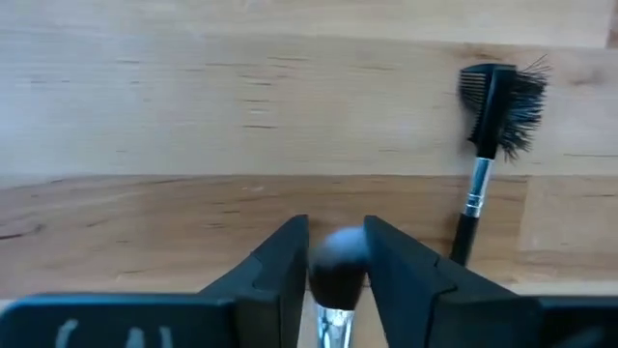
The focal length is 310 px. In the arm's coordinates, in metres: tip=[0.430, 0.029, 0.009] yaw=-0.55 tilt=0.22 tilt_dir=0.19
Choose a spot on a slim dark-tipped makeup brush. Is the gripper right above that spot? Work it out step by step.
Slim dark-tipped makeup brush: pixel (337, 275)
Where the gripper would land: (340, 231)
Gap right in the picture ≈ -0.005 m
Gap up in the picture ≈ -0.010 m
Picture right, in the arm's axes = (cos(yaw), sin(yaw)) = (cos(-0.55), sin(-0.55)) = (0.853, -0.523)
Picture up, in the arm's axes = (-sin(yaw), cos(yaw)) = (0.523, 0.853)
Move = gap right · picture right + gap up · picture up = -0.005 · (0.853, -0.523) + (-0.010) · (0.523, 0.853) = (-0.009, -0.006) m
Target = tip + move = (0.430, 0.029) + (-0.009, -0.006) = (0.421, 0.023) m
Distance to move = √((-0.009)² + (-0.006)²) = 0.011 m
Lined up (within 0.02 m)? 0.011 < 0.02, so yes
